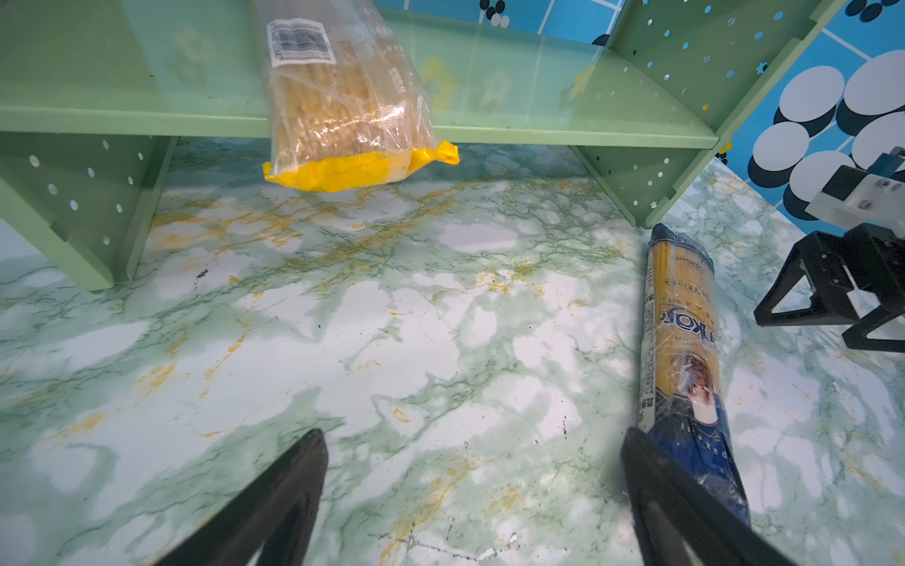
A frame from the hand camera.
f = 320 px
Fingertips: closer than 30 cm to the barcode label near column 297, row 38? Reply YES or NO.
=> YES
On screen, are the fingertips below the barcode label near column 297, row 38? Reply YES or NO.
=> YES
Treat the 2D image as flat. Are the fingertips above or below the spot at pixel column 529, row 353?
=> below
